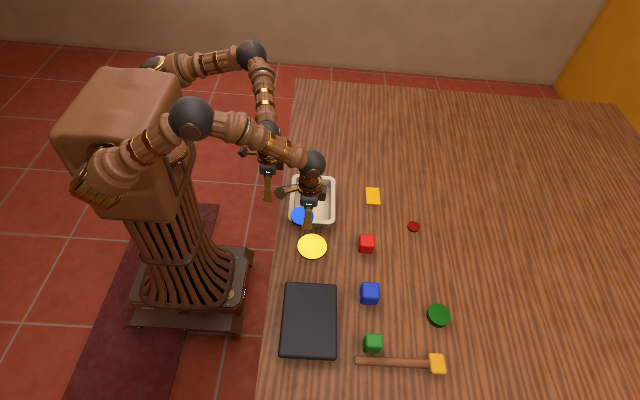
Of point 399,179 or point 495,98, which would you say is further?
point 495,98

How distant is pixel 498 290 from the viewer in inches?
46.26

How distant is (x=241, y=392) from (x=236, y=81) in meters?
2.485

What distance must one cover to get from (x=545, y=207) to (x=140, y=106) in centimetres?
146.5

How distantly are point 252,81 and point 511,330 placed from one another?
1075 mm

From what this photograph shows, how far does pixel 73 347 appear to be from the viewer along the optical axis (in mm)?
1716

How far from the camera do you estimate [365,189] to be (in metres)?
1.399

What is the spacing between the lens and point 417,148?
1586 millimetres

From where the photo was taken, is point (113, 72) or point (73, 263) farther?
point (73, 263)

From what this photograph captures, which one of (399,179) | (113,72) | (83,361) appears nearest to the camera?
(113,72)

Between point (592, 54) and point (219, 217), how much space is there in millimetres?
3300

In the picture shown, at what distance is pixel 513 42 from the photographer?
3208 millimetres

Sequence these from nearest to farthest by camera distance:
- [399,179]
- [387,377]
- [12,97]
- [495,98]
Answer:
[387,377] < [399,179] < [495,98] < [12,97]

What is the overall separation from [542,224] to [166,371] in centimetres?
172.1

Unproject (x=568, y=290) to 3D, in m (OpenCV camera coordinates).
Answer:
(0.820, 0.299, 1.194)

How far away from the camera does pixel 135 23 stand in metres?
3.177

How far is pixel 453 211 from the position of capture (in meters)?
1.373

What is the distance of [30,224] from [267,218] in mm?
1377

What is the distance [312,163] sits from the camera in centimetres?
87.4

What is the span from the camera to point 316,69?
3395mm

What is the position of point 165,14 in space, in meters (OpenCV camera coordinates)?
(-1.328, -1.595, 3.109)

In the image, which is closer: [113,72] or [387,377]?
[387,377]

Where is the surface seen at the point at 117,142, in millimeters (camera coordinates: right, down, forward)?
(-499, -142, 891)
